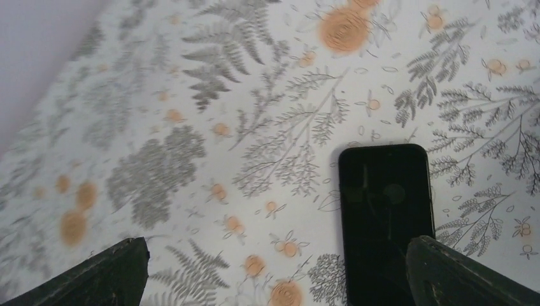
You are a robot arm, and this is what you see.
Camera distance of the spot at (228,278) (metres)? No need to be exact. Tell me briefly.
From the lens, the spot at (228,278) is about 0.26 m away.
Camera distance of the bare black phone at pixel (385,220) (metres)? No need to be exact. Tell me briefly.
From the lens, the bare black phone at pixel (385,220) is about 0.23 m away.
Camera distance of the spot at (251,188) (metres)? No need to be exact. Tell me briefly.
From the lens, the spot at (251,188) is about 0.27 m away.
